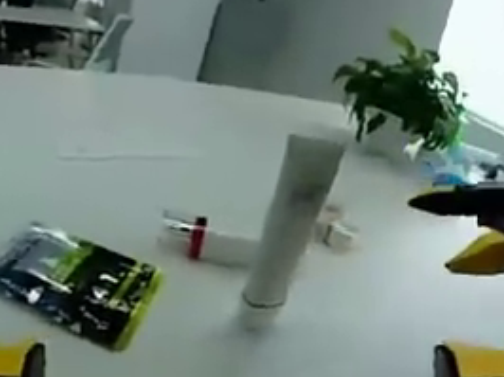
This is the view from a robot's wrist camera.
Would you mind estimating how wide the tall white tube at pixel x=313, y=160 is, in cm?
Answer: 4.0 cm
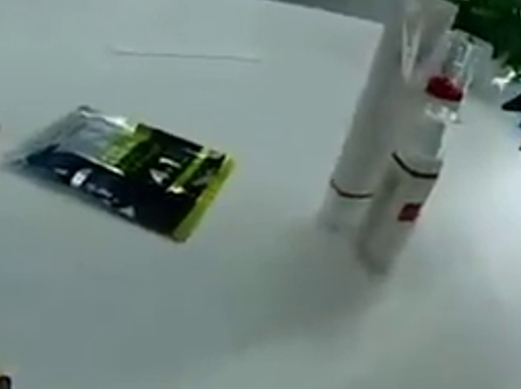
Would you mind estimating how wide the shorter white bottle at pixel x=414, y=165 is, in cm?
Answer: 3.2 cm
